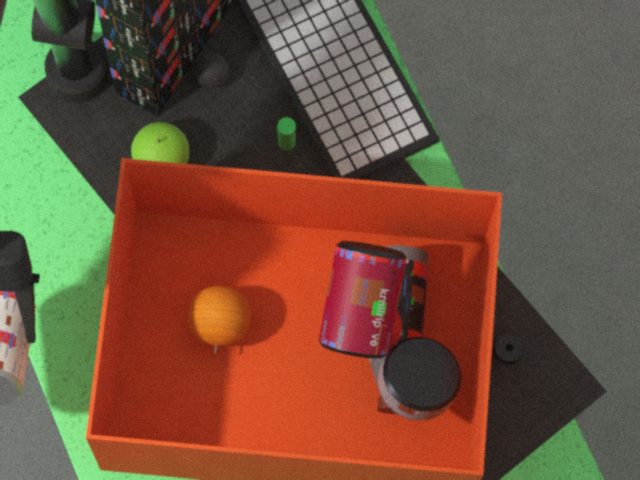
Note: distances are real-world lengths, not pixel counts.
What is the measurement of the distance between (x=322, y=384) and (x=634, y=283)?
109.3 centimetres

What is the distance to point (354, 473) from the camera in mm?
2059

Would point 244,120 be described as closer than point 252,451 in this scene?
No

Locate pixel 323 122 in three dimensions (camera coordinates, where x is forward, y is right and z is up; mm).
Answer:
(2281, 4, 134)

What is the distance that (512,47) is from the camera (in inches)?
129.62

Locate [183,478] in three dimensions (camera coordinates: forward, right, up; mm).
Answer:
(2173, -148, -258)

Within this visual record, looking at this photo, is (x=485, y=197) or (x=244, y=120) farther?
(x=244, y=120)

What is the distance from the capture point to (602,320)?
3.15 metres

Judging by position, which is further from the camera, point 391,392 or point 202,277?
point 202,277

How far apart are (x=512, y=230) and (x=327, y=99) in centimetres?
96.6

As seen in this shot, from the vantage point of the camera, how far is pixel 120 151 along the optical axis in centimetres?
228.5

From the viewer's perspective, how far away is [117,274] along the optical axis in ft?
6.97

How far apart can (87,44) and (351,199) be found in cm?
33.1

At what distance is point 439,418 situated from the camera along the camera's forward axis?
219.4cm

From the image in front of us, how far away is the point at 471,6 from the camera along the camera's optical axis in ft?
10.87

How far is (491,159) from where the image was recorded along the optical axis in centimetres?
323.3

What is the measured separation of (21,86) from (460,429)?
638 millimetres

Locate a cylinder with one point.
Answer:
[286, 133]
